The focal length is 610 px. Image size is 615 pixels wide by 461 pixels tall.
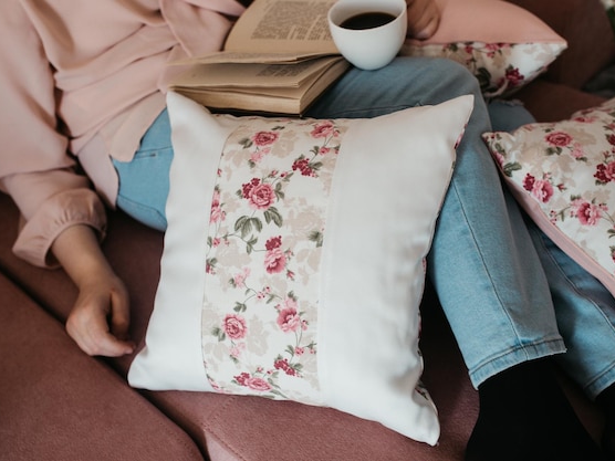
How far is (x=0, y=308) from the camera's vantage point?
0.99 m

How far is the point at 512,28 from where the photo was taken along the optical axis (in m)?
0.93

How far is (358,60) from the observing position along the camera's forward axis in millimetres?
863

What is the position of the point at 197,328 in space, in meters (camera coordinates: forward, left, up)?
(0.74, 0.13, -0.12)

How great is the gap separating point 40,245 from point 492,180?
72cm

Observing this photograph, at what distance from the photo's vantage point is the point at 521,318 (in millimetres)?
694

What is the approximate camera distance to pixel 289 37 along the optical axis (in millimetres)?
936

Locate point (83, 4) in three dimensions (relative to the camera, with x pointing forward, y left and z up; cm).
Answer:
(96, 35, 35)

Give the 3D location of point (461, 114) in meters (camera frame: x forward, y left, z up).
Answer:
(0.71, -0.18, 0.14)

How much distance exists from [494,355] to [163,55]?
0.70 metres

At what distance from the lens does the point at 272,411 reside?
80 centimetres

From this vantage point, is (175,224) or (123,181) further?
(123,181)

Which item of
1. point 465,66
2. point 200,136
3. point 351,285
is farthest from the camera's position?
point 465,66

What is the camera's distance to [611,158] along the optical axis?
756 mm

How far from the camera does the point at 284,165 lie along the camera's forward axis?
0.73 metres

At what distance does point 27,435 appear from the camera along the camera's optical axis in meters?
0.83

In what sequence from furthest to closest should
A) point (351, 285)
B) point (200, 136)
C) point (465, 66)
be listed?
1. point (465, 66)
2. point (200, 136)
3. point (351, 285)

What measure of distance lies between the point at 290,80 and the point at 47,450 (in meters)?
0.59

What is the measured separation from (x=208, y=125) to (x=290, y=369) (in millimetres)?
332

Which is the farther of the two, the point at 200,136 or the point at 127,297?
the point at 127,297

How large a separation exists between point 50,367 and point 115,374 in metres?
0.09

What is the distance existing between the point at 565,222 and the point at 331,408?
1.24 feet

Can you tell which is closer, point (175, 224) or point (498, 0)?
point (175, 224)
